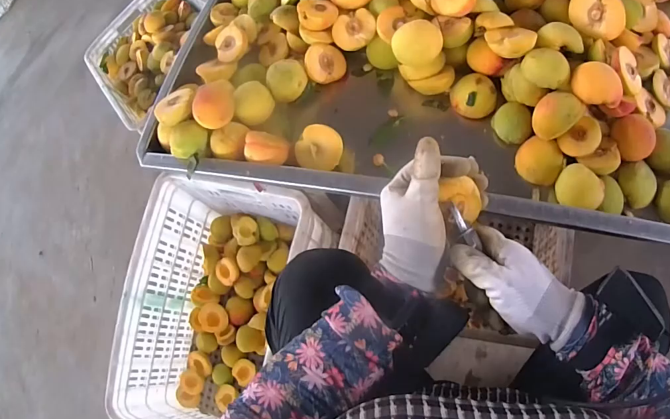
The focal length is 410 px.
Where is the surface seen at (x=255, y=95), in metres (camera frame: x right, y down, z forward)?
(-0.116, -0.159, 0.553)

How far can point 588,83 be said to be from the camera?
0.391 meters

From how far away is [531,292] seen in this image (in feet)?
0.983

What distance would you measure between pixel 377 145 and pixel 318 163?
87mm

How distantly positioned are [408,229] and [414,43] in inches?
10.74

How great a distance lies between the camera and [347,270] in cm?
49.3

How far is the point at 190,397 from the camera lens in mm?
844

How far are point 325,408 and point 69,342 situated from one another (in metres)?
1.130

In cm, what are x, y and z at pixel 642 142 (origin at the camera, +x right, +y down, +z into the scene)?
(37.2, -9.0, 39.3)

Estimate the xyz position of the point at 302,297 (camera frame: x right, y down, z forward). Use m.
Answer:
(-0.039, 0.102, 0.471)

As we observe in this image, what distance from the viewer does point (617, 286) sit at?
271 millimetres

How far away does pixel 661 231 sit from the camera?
354mm

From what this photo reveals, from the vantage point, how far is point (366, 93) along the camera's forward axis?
1.889 ft

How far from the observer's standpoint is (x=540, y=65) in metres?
0.414

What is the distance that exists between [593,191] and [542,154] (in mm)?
79

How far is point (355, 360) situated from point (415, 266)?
9.8 cm

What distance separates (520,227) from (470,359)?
1.000 feet

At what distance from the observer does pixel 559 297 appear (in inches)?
11.70
